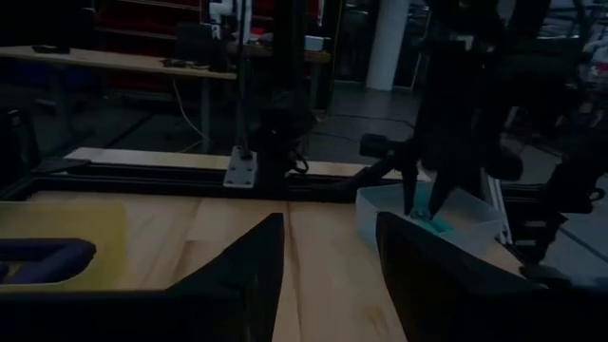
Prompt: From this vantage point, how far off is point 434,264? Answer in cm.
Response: Around 6.9 cm.

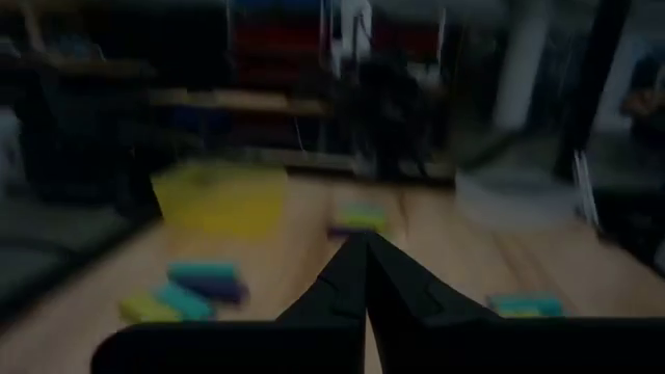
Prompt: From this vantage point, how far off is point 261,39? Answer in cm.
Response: Around 359.2 cm.

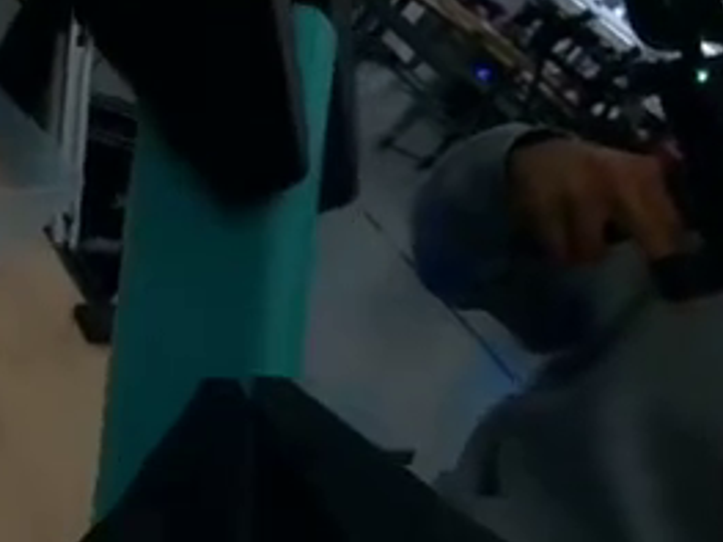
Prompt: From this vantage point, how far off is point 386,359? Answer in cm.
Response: Around 311.7 cm.

